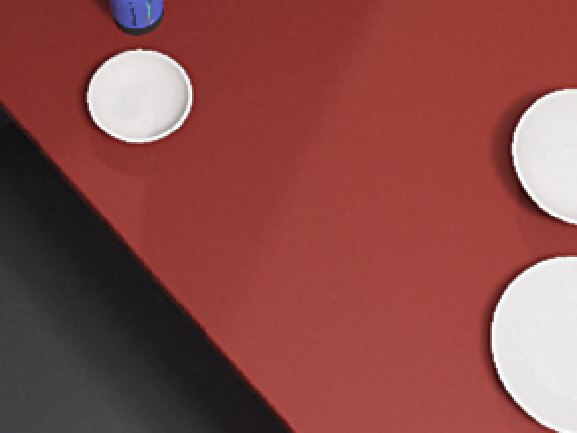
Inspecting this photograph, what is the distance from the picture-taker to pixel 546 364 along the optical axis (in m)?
1.005

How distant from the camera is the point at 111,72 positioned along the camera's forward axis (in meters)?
1.075

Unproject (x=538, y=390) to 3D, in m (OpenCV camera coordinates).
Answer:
(0.229, 0.159, 0.992)

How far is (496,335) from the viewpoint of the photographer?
3.261 feet

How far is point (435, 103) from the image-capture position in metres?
1.097

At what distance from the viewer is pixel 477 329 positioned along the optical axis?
101.8 cm

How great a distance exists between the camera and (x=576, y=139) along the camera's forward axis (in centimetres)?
108.6

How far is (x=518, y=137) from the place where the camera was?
3.430 feet

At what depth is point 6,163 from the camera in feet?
5.790

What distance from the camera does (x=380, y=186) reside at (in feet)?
3.487
